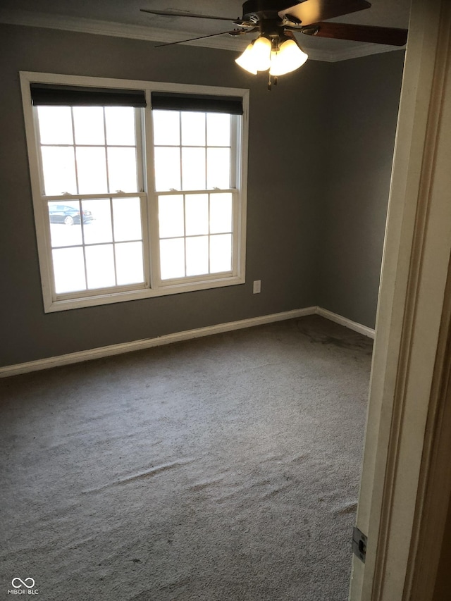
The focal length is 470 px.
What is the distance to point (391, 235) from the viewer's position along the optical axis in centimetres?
78

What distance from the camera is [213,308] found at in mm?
4414

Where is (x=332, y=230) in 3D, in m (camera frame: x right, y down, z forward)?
(1.08, -0.71, 4.72)

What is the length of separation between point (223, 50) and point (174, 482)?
3.32 meters

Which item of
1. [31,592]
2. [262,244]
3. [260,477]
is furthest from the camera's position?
[262,244]

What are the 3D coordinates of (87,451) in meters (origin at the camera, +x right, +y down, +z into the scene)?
(-0.83, 0.90, 2.78)

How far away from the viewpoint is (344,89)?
171 inches

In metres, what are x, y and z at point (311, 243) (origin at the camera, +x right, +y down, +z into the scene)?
(0.88, -0.59, 4.80)

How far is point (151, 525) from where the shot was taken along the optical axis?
2.23m

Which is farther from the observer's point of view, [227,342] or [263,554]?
[227,342]

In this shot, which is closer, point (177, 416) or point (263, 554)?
point (263, 554)

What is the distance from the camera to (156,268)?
158 inches

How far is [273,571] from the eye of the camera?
2.00 m

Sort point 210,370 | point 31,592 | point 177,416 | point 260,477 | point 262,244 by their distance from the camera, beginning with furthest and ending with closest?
1. point 262,244
2. point 210,370
3. point 177,416
4. point 260,477
5. point 31,592

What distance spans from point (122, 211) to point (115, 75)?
1.01m

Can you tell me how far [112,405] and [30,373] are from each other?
87 centimetres

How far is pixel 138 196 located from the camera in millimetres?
3807

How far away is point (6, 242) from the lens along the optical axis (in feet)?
11.1

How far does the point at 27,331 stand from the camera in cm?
362

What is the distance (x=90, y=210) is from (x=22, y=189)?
0.52 metres

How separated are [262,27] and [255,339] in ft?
9.07

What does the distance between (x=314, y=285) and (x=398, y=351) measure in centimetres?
425
